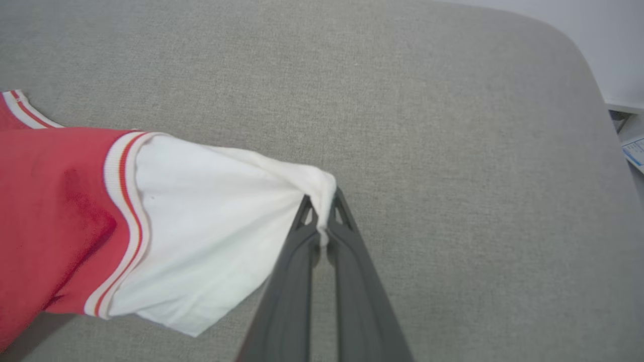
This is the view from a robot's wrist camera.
the spot at pixel (x=434, y=341) distance from viewpoint (inches):
7
the spot at pixel (x=64, y=226) distance from viewpoint (inches):
6
which farther the spot at pixel (x=541, y=196) vs the spot at pixel (x=156, y=29):
spot at pixel (x=156, y=29)
Euclidean distance the spot at pixel (x=188, y=37) to the spot at pixel (x=434, y=341) (inches):
14
